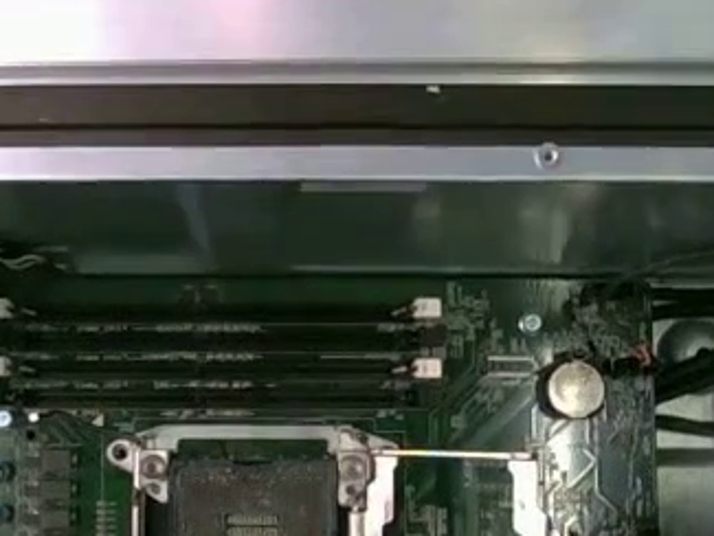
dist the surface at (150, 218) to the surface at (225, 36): 123 mm
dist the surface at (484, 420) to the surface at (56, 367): 153 mm
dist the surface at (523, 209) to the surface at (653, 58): 153 mm
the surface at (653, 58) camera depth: 359 mm
